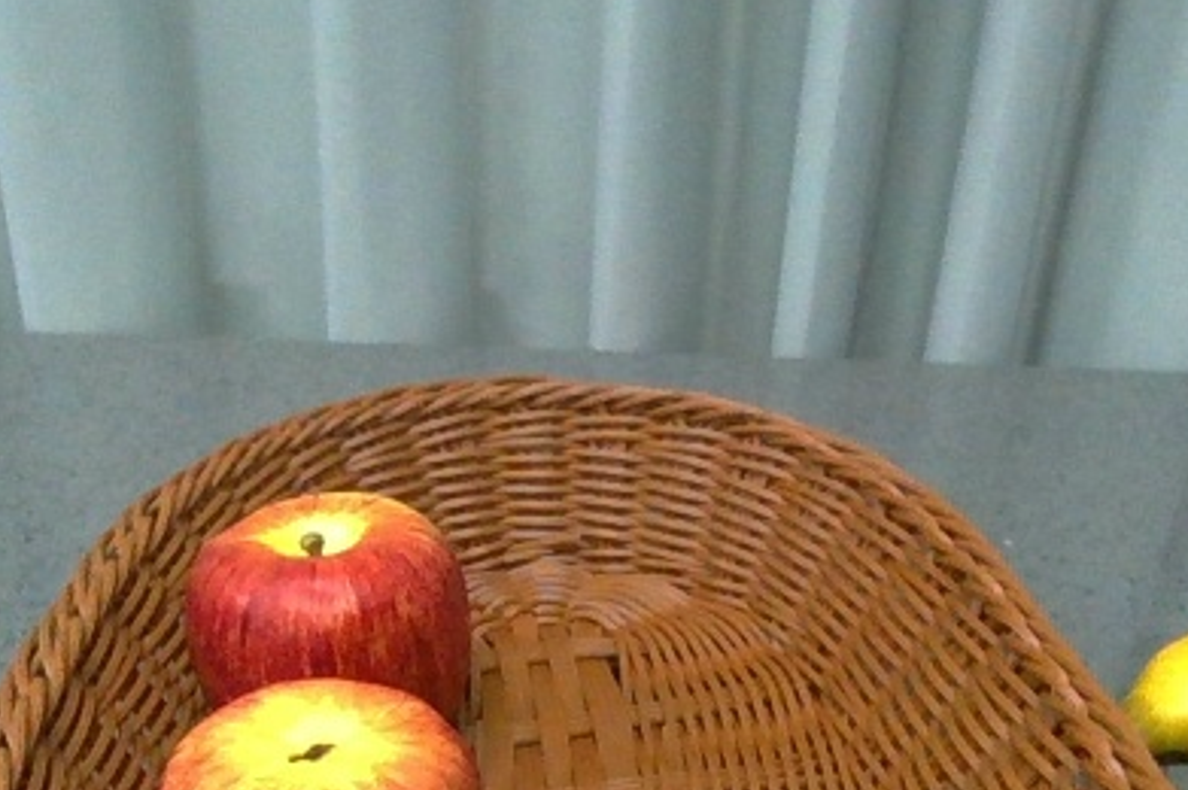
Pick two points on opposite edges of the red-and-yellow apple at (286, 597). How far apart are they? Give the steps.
True size ≈ 6.9 cm
Edges: (186, 590), (467, 611)
Size in the image = sqrt((467 - 186)^2 + (611 - 590)^2) = 282 px
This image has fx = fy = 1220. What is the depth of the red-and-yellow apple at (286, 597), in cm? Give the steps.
Distance = focal length * true size / size in the image = 1220 * 6.9 / 282 = 29.9 cm
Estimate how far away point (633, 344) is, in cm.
66.0
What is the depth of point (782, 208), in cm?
63.0
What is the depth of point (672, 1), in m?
0.57
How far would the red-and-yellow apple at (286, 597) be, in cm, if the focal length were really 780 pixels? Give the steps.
Distance = focal length * true size / size in the image = 780 * 6.9 / 282 = 19.1 cm
